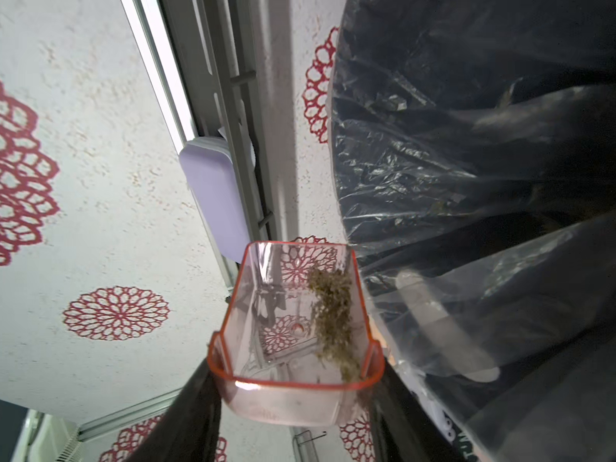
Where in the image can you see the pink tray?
[289,311]

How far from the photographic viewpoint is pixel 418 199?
19.5cm

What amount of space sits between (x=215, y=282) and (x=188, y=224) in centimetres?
15.7

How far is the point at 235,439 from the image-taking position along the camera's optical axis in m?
0.06

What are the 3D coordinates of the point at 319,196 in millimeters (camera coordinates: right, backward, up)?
(20, -487, 62)

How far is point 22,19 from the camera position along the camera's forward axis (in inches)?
8.21

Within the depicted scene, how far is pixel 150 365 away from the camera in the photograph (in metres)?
0.63

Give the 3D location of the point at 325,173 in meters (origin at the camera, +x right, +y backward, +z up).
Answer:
(0.030, -0.458, 0.095)

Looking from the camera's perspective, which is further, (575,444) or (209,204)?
(209,204)

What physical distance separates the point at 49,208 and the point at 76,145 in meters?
0.10

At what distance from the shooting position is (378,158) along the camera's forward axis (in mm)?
192

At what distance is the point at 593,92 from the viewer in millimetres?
155

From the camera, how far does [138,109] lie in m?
0.28

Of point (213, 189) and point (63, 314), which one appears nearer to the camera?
point (213, 189)

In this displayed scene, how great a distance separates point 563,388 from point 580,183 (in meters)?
0.12

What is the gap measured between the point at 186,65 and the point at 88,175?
18.6cm

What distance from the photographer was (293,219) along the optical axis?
1.639ft

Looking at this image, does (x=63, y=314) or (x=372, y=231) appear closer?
(x=372, y=231)
